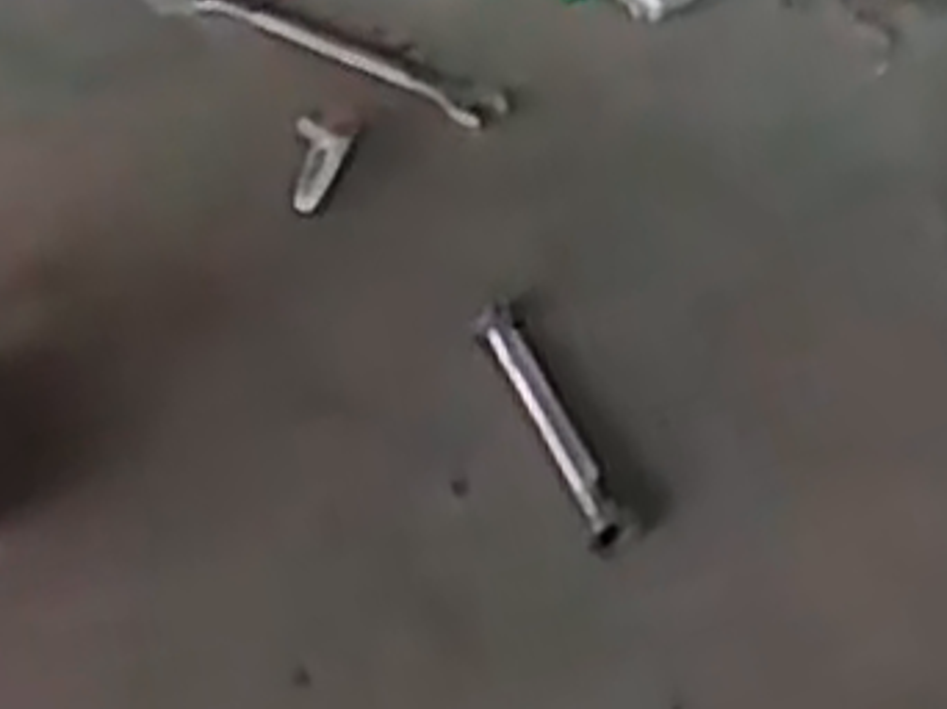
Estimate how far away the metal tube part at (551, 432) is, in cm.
182.1
